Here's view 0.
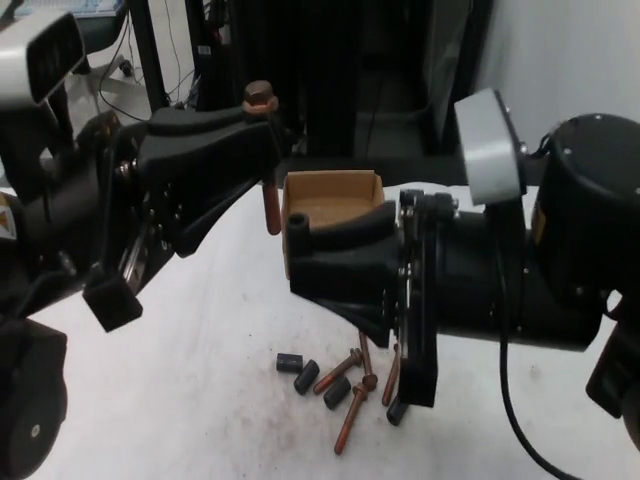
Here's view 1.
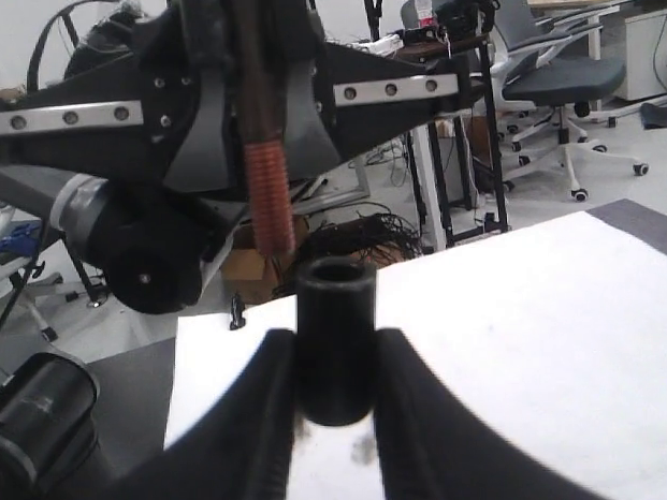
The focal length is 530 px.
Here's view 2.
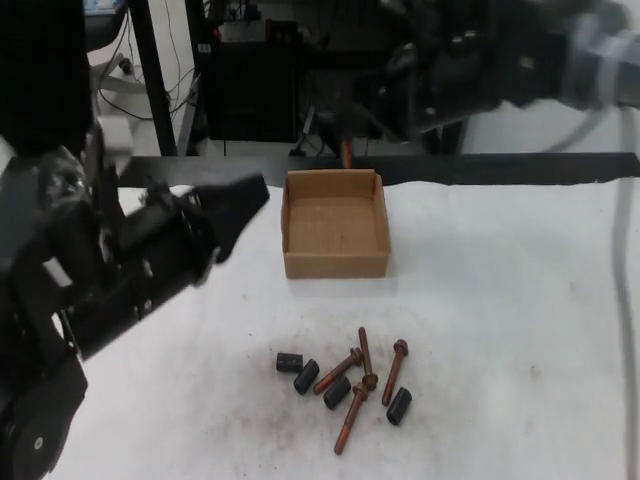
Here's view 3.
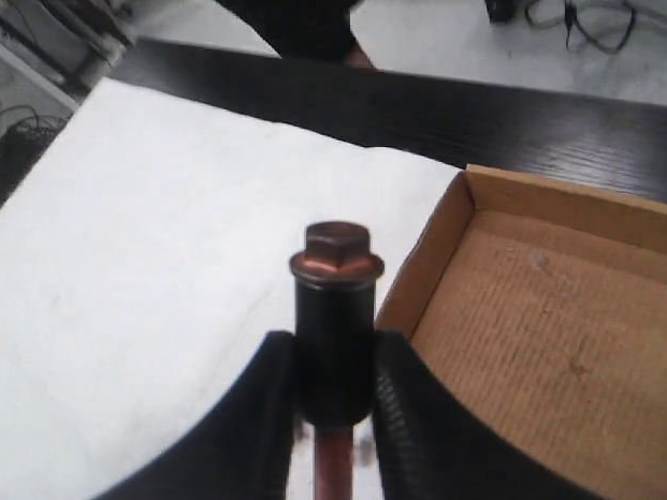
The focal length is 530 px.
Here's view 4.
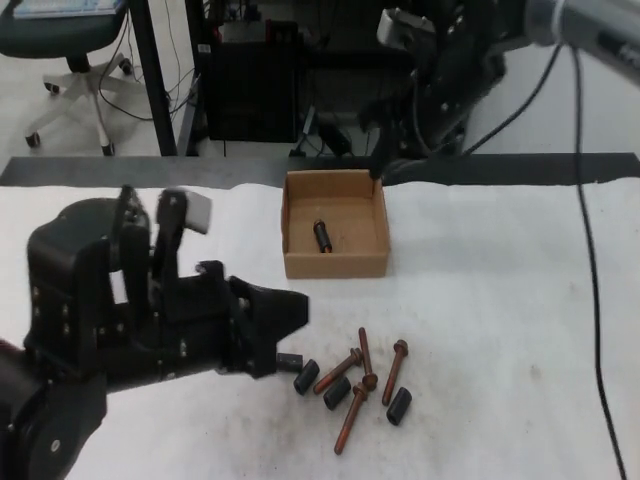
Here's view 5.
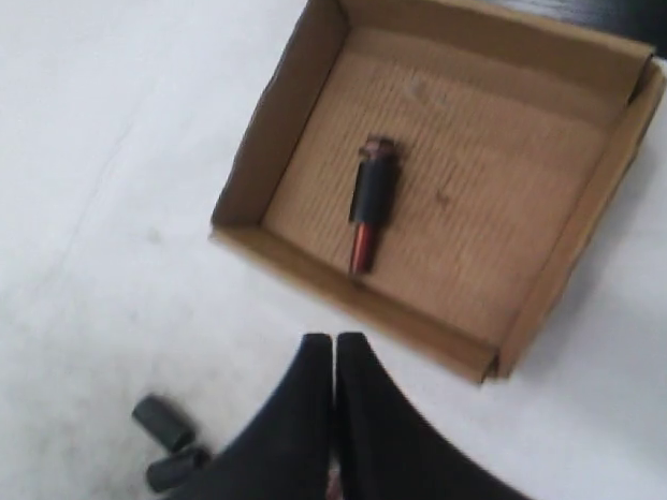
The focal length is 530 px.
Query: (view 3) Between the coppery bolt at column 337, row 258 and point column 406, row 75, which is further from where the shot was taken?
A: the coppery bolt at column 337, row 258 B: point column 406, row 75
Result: B
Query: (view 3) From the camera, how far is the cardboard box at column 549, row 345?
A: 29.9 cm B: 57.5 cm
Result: A
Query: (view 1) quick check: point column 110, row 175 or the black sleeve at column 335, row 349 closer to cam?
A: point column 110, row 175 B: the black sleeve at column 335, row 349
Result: B
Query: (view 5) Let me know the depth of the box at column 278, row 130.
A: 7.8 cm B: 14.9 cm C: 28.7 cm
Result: C
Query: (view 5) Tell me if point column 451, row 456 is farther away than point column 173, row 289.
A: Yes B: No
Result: B
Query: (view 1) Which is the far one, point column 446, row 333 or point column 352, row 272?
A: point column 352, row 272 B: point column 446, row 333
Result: B
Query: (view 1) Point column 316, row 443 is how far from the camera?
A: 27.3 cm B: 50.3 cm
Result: B
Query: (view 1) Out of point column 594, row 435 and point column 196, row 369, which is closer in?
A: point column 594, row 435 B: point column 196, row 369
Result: A
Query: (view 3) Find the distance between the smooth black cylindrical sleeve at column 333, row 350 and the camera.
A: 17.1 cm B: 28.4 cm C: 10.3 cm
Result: C
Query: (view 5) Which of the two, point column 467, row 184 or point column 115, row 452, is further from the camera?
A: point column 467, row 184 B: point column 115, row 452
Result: B
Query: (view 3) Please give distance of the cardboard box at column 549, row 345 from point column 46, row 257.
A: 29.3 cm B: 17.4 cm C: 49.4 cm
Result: C
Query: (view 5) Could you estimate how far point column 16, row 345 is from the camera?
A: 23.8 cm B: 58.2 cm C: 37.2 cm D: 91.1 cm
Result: C
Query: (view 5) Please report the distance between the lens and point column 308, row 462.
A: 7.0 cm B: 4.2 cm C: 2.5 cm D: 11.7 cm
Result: A
